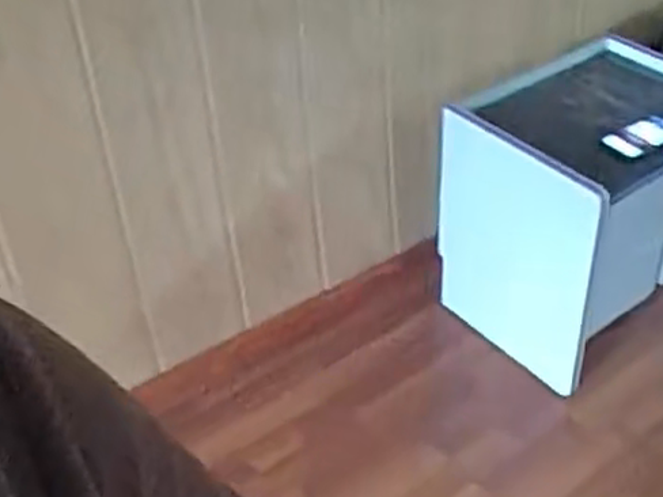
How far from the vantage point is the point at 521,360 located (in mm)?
1821

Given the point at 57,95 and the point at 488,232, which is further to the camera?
the point at 488,232

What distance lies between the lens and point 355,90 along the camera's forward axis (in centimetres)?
158.5

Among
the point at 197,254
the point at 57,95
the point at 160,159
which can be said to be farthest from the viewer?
the point at 197,254

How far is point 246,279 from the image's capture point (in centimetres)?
173.4

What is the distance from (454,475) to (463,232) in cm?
46.6

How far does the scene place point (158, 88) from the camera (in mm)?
1398

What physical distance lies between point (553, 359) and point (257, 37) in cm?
85.9

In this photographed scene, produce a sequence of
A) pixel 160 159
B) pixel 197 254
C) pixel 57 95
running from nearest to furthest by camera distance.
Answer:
pixel 57 95 → pixel 160 159 → pixel 197 254

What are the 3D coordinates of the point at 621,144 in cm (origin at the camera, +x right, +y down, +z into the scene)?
(51.1, -18.3, 152.2)

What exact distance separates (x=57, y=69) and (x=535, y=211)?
2.783 ft

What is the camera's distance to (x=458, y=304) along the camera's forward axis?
187.4cm

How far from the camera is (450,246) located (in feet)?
5.905

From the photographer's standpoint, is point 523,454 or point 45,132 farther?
point 523,454

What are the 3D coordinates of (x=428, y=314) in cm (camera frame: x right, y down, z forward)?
(21.0, 14.2, 190.3)

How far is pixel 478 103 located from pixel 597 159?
31.3 cm

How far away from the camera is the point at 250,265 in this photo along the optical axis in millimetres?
1729

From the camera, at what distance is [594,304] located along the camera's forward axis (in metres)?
1.635

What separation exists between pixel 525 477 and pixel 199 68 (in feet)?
2.940

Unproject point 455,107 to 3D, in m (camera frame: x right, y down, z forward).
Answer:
(0.230, -0.260, 1.612)

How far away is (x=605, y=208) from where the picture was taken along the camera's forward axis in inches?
57.99

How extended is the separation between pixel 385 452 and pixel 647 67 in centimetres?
90.2

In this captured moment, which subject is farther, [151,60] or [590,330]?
[590,330]
